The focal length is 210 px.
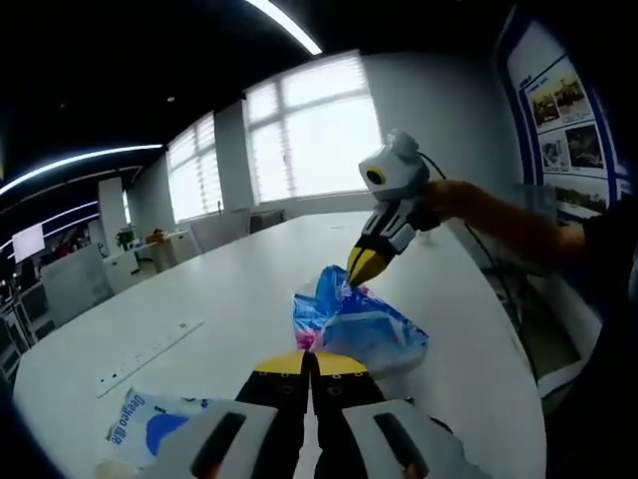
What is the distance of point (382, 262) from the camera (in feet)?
0.764

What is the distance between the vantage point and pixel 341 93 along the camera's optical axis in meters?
1.861

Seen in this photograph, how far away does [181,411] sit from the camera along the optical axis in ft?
0.521

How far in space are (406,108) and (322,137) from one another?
39.49 inches

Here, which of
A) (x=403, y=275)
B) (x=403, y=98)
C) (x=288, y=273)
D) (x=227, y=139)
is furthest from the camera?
(x=227, y=139)

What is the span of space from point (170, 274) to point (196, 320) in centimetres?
49.3

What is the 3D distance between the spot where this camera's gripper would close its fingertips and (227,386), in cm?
19.1

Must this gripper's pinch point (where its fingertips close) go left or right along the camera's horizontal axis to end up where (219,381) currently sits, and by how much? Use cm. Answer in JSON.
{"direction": "left", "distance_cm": 12.7}

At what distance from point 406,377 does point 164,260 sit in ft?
12.159

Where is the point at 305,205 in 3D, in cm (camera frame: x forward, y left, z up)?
(246.9, 12.3, 57.8)

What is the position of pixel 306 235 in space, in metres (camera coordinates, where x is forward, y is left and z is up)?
(1.062, 0.047, 0.094)

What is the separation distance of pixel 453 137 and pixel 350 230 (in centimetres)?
165.7

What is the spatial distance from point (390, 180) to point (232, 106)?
10.798 ft

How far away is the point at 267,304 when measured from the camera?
1.408ft

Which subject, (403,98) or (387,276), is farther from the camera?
(403,98)

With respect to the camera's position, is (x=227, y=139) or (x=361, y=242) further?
(x=227, y=139)

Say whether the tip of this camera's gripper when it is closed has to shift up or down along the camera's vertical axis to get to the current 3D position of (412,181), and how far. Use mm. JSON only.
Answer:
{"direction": "up", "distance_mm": 135}

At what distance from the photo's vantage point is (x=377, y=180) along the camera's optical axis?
0.243m

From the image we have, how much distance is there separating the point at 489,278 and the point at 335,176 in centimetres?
197.7

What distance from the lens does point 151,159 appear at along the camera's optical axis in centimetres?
374.3

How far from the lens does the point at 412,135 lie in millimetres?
1722

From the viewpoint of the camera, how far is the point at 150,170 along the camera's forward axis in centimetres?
386.4

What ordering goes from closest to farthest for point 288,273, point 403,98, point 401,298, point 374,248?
point 374,248, point 401,298, point 288,273, point 403,98

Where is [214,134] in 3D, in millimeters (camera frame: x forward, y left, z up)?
(2707, 1616, 1911)

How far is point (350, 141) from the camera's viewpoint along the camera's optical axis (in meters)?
2.031

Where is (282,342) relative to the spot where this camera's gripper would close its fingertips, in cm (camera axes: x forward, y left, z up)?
(17.9, 4.9, -8.7)

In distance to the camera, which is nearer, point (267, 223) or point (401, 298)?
point (401, 298)
